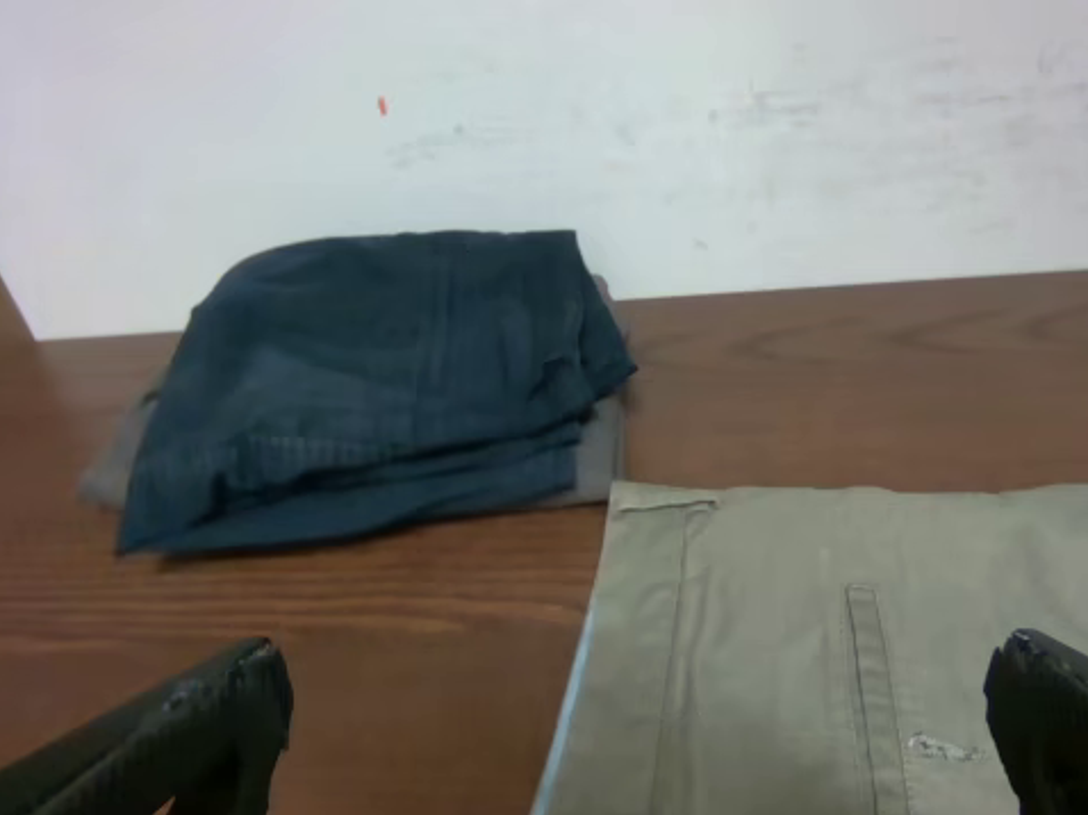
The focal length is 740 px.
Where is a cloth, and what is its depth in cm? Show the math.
Position in the image: (394, 365)
Edges: (155, 411), (625, 352)
Span in pixels = √((625 − 155)² + (411 − 352)²) = 474 px
Real span ≈ 25.8 cm
Distance = focal length × real span ÷ span in pixels = 740 × 25.8 ÷ 474 = 40.3 cm
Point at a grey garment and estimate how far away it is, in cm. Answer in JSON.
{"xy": [804, 611], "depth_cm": 31.7}
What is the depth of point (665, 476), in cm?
40.7
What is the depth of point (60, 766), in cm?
6.2
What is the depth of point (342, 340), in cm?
45.0
